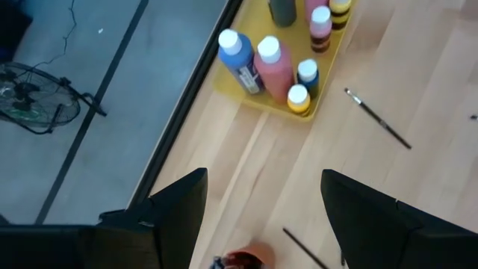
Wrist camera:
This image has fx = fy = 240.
Input: If the small pink bottle at 272,59 is tapped gently on its left side as the camera sees it, so it shifts a bit, are the thin dark paintbrush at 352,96 and the small pink bottle at 272,59 further apart or closer together afterwards?
Output: Closer together
Input: Moving the thin dark paintbrush away from the photo's centre by pushing: which side is the pusher on, left or right?
Output: Left
